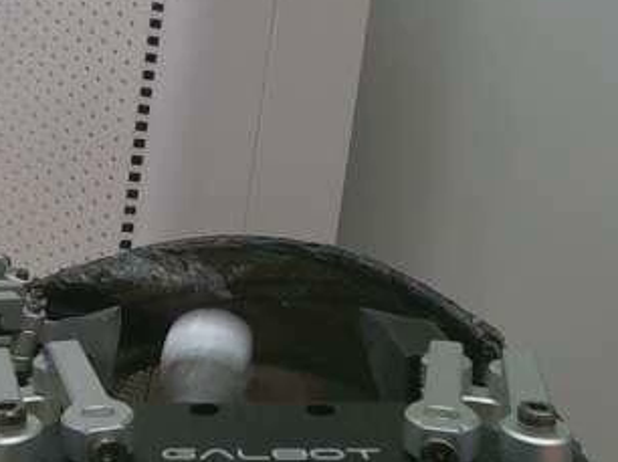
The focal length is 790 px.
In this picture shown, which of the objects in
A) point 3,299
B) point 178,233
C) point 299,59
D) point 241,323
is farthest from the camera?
point 299,59

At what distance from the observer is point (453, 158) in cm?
103.7

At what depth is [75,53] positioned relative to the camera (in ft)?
2.176

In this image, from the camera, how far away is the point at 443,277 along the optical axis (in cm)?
105.2

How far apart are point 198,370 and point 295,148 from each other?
0.486 metres

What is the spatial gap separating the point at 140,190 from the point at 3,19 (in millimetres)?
258

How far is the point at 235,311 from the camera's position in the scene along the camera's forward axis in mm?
315

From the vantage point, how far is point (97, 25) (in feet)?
2.122

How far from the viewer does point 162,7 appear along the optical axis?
61.1cm

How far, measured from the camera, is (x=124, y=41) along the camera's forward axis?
0.628 m

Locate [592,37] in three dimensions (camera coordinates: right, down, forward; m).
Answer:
(0.322, -0.224, 0.934)

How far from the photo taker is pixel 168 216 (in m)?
0.635

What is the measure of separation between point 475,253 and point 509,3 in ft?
1.023

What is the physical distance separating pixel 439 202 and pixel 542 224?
13.3cm

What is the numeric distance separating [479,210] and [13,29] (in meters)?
0.599

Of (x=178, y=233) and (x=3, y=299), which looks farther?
(x=178, y=233)

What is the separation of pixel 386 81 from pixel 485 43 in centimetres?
14.5

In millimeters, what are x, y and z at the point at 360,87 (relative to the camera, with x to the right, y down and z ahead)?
(71, -202, 1115)

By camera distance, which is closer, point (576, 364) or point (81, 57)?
point (81, 57)

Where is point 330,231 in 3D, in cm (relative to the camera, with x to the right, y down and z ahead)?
(2.0, -0.1, 83.5)

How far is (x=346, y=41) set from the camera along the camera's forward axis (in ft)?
2.606

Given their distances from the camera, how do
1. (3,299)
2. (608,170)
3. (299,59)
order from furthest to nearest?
(608,170) > (299,59) > (3,299)

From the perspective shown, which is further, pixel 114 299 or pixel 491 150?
pixel 491 150
